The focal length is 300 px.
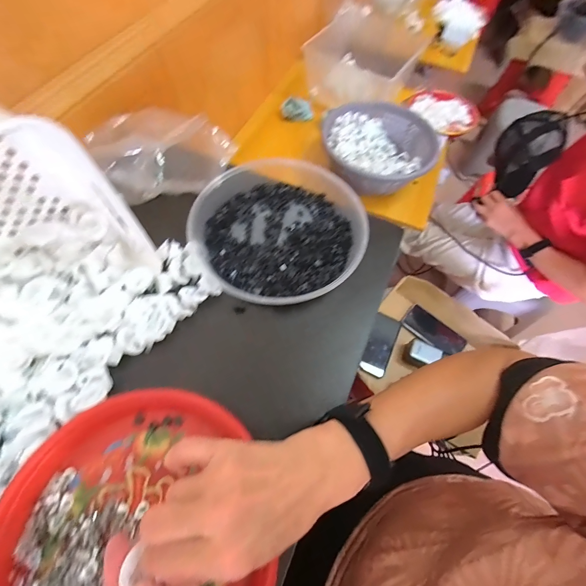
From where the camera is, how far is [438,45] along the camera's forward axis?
4.062ft

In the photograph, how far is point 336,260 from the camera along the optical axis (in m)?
0.396

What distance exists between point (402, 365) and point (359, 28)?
56.12 inches

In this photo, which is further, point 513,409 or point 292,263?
point 292,263

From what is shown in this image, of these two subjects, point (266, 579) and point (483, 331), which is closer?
point (266, 579)

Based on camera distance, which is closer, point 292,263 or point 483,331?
point 292,263

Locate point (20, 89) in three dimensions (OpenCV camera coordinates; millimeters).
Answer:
(-364, -272, 397)

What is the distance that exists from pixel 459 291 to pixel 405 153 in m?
0.520

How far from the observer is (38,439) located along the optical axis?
29.0 cm

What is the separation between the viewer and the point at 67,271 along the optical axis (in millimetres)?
374

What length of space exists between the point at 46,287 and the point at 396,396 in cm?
40.3

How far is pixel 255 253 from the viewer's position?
0.405 meters

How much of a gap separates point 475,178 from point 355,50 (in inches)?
34.31

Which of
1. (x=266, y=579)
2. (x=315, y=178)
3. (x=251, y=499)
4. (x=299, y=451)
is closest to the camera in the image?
(x=251, y=499)

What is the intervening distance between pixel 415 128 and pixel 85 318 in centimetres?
89.5

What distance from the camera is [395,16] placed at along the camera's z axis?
46.88 inches

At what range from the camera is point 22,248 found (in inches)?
13.78

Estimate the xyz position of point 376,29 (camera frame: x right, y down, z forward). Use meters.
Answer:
(0.350, -1.108, 1.249)

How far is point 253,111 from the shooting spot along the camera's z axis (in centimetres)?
93.8

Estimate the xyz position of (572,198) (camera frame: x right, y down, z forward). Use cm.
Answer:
(62.0, -21.1, 65.9)

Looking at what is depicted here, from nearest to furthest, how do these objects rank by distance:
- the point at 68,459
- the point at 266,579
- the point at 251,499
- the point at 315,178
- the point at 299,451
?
the point at 251,499
the point at 299,451
the point at 266,579
the point at 68,459
the point at 315,178

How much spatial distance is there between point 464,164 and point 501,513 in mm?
1870

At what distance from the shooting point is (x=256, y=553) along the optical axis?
178mm
